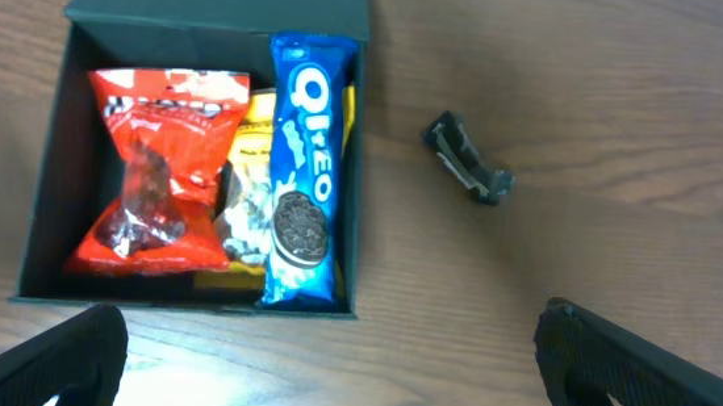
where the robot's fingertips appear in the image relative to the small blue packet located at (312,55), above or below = below
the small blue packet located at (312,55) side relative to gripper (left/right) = left
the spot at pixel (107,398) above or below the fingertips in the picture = below
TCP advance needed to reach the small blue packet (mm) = 207
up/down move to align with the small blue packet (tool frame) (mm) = up: 28
